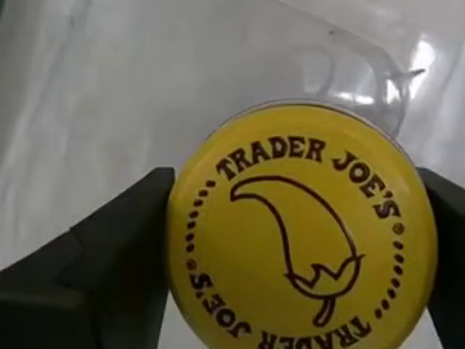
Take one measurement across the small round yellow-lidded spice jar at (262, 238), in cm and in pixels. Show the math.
Physical size ≈ 4.6 cm
Endpoints: (165, 238), (436, 238)
Size in pixels = 436 - 165 = 271 px
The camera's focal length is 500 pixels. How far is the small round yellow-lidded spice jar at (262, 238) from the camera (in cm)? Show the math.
Depth = focal length · physical size / size in pixels = 500 · 4.6 / 271 = 8.5 cm
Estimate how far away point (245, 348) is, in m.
0.08
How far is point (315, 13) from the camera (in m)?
0.21
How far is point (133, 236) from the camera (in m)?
0.07
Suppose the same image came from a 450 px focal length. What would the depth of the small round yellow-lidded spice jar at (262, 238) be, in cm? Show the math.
Depth = focal length · physical size / size in pixels = 450 · 4.6 / 271 = 7.6 cm
